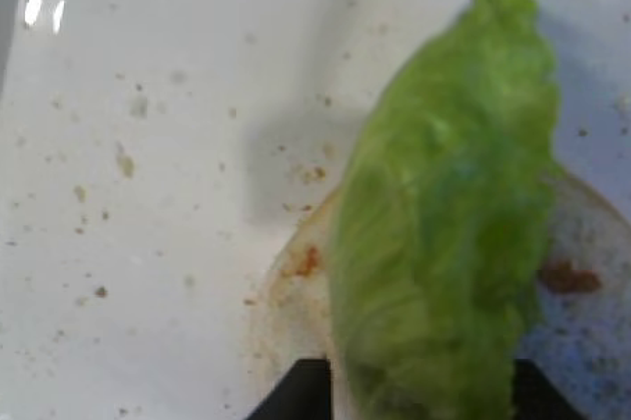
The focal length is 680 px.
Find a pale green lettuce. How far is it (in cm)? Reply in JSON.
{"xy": [439, 239], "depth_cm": 10.0}
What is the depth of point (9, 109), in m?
0.15
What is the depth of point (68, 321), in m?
0.17
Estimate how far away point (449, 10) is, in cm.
12.3
